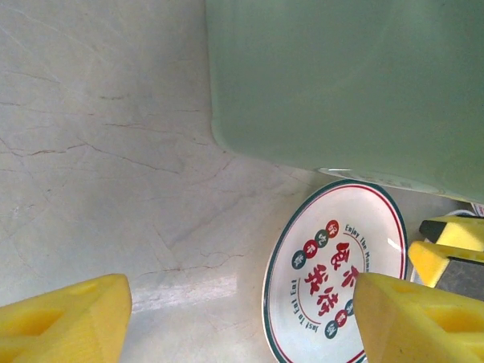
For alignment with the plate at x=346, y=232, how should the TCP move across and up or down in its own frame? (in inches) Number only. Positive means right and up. [4.0, -4.3]
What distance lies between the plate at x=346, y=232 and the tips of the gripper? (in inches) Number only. 9.0
